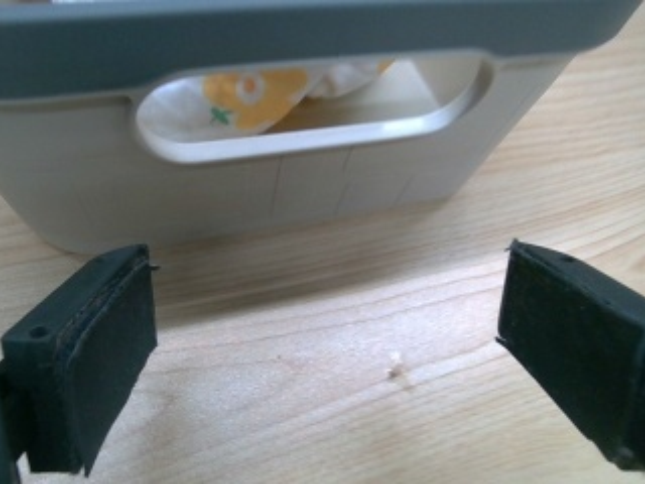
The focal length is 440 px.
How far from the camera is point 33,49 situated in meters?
0.068

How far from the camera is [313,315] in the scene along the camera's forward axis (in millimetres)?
144

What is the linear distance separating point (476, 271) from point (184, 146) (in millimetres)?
114

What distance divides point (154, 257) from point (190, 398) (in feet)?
0.162

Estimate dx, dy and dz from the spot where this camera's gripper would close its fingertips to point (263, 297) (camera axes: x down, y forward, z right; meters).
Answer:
(0.012, 0.031, -0.020)

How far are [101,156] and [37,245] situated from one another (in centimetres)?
6.5

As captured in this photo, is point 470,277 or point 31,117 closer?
point 31,117

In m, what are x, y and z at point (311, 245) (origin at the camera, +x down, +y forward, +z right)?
(0.001, 0.158, -0.004)

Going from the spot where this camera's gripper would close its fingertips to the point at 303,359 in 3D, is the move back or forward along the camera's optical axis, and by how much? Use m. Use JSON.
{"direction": "forward", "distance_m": 0.022}

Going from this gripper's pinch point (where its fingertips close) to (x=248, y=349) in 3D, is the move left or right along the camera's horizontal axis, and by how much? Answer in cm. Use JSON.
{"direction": "left", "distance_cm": 2.3}

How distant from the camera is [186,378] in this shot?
4.94 inches

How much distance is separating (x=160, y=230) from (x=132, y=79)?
0.218 feet

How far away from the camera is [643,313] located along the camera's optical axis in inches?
2.79

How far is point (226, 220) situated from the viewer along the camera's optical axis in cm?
14.1

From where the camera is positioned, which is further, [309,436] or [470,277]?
[470,277]

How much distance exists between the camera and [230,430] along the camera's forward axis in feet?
0.397

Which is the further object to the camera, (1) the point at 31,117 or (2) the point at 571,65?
(2) the point at 571,65

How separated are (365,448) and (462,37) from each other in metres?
0.108

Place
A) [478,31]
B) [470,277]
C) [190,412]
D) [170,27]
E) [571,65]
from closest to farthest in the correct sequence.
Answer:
[170,27] → [478,31] → [190,412] → [470,277] → [571,65]

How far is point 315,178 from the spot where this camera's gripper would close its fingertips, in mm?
32

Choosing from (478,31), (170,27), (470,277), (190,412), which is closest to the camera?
(170,27)

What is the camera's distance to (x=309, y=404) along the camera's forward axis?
0.129 m

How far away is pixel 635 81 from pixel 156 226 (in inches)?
10.41

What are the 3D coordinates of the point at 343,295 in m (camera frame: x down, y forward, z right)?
(0.018, 0.150, 0.007)

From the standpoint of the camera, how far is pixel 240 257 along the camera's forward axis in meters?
0.150

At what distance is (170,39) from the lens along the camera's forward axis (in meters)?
0.074

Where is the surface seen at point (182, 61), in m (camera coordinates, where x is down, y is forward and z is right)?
(-0.033, 0.078, -0.026)
